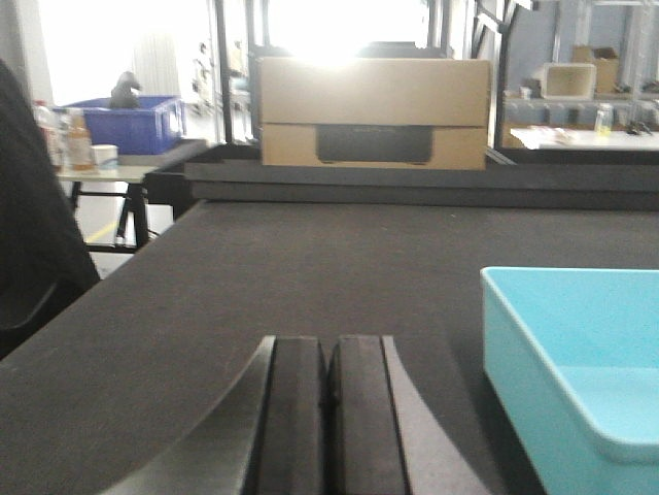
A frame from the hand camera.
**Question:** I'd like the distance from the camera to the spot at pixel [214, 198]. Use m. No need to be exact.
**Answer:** Around 1.04 metres.

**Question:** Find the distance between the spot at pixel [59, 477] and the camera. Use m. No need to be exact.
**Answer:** Depth: 0.36 metres.

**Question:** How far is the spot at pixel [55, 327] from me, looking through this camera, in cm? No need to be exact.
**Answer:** 57 centimetres from the camera.

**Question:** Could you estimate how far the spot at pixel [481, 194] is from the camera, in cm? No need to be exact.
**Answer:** Approximately 101 centimetres.

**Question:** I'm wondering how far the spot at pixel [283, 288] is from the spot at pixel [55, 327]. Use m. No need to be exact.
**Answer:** Estimated: 0.26 metres.

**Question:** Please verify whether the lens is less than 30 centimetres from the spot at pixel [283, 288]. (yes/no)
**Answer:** no

